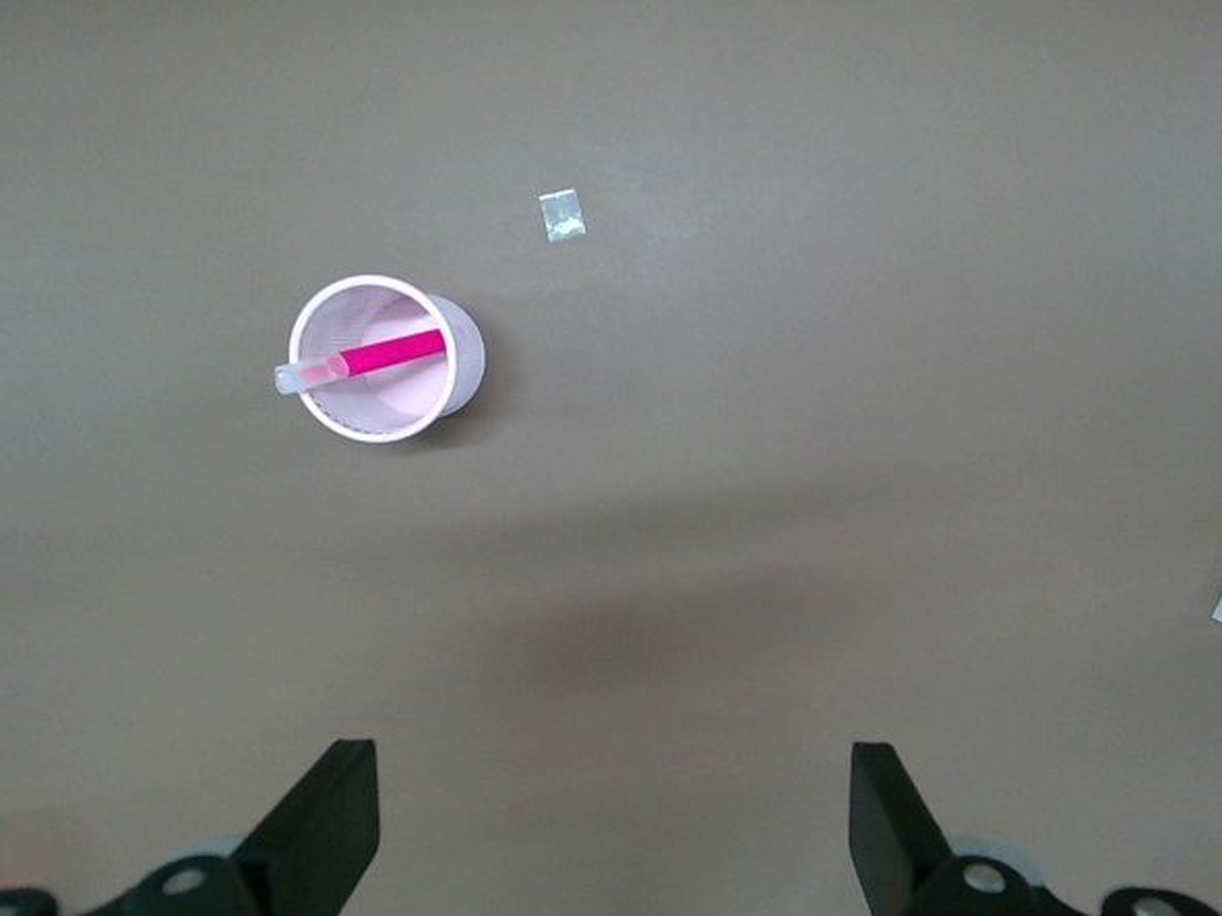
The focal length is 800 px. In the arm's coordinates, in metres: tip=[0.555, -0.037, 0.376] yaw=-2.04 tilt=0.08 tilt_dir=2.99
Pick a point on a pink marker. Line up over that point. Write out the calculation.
Pink marker: at (296, 377)
Going straight down, the gripper lands at: (638, 457)
Offset right in the picture ≈ -0.177 m
Offset up in the picture ≈ 0.065 m
Picture right, in the arm's axes = (cos(yaw), sin(yaw)) = (cos(-2.04), sin(-2.04)) = (-0.452, -0.892)
Picture up, in the arm's axes = (-sin(yaw), cos(yaw)) = (0.892, -0.452)
Move = offset right · picture right + offset up · picture up = -0.177 · (-0.452, -0.892) + 0.065 · (0.892, -0.452) = (0.138, 0.129) m
New position = tip + move = (0.555, -0.037) + (0.138, 0.129) = (0.693, 0.092) m
Length of the move = √(0.138² + 0.129²) = 0.189 m
Lined up before moving (within 0.02 m)? 0.189 ≥ 0.02, so no
